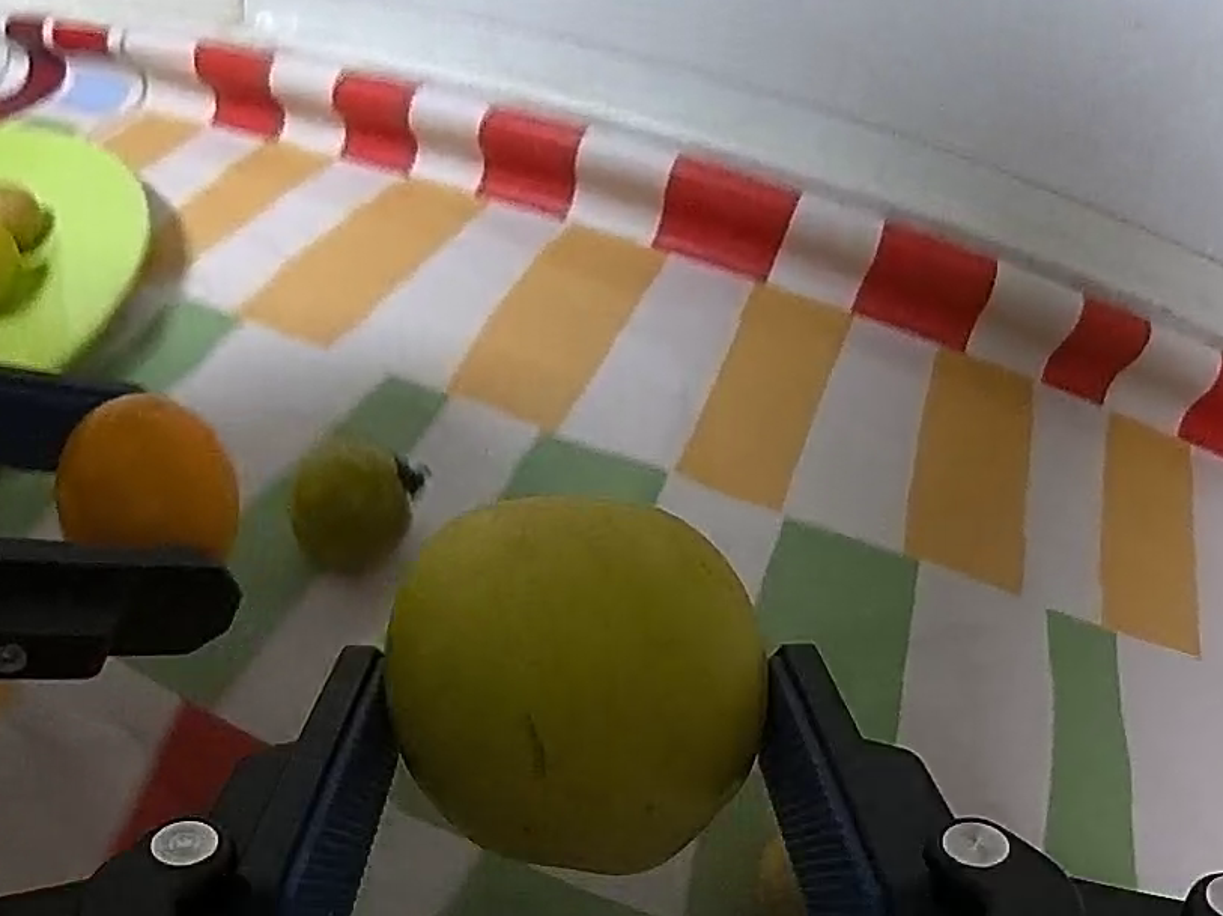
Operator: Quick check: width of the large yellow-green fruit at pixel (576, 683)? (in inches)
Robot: 1.8
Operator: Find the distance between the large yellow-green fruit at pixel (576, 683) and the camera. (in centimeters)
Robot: 9.6
